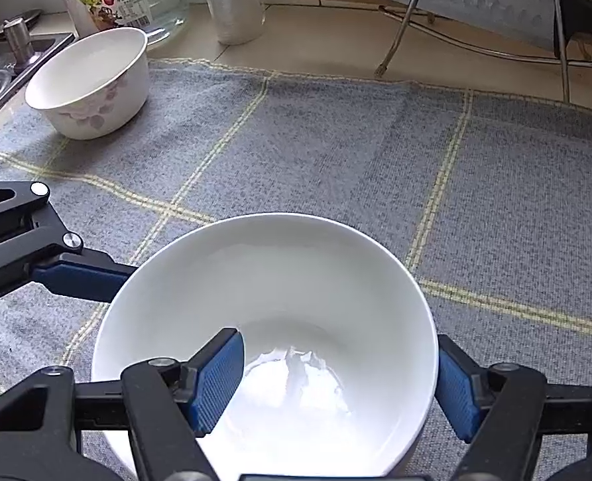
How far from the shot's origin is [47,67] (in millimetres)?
372

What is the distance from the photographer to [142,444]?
6.7 cm

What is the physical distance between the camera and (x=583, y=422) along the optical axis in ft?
0.26

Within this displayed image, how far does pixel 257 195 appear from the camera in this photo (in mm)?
302

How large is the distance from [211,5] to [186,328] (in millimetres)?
345

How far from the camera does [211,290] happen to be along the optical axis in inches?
6.69

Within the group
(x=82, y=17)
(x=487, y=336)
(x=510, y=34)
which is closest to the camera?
(x=487, y=336)

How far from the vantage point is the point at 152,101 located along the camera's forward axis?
15.35 inches

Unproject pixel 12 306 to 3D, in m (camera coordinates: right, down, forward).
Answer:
(-0.185, 0.043, 0.282)

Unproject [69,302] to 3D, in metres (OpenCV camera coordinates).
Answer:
(-0.137, 0.038, 0.275)

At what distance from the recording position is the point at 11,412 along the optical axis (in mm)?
74

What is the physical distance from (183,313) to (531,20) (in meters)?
0.28

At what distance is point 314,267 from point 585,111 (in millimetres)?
241

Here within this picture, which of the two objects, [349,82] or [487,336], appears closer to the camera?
[487,336]

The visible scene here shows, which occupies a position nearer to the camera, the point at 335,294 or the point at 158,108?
the point at 335,294

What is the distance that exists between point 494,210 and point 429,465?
14.6 cm

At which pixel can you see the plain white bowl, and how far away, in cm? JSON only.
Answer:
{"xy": [280, 304], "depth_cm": 17.2}

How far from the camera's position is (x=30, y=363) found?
0.25m
